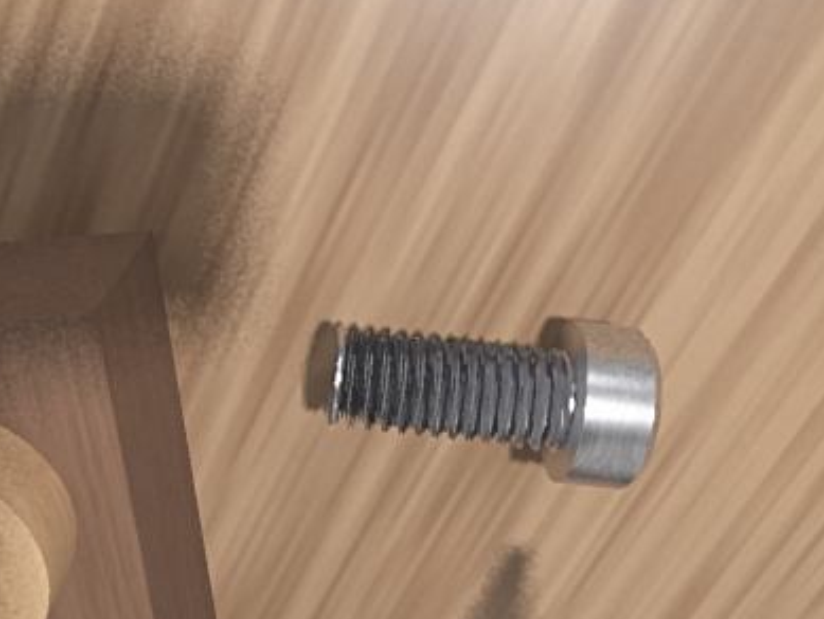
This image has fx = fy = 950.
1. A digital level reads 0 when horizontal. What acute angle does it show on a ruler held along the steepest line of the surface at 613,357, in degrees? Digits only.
59
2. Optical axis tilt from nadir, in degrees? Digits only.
20
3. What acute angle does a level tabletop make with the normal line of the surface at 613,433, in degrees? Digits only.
84
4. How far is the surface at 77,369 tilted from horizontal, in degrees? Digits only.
0
